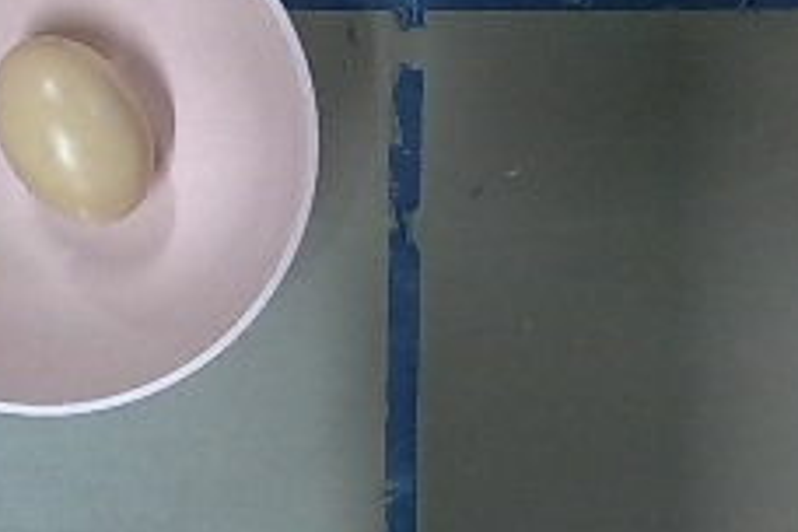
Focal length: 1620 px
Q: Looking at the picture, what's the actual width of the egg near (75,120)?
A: Around 5.6 centimetres
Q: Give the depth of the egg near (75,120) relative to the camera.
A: Around 46.0 centimetres
